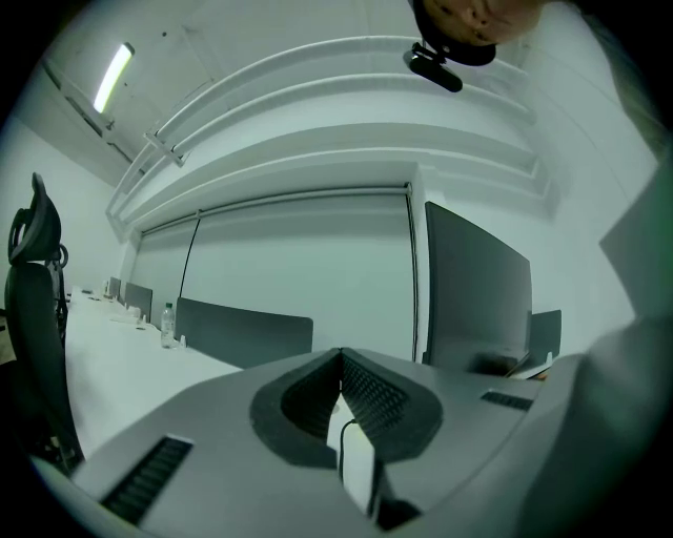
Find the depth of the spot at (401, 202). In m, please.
It's roughly 0.881 m from the lens.
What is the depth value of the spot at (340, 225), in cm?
It's about 91.1 cm away.
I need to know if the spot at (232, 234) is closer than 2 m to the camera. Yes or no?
Yes.
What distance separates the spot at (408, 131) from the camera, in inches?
It's roughly 26.9 in from the lens.
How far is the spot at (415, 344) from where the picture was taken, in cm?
Close to 67.4 cm.
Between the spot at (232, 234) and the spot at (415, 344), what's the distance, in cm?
Estimated: 137.2 cm.
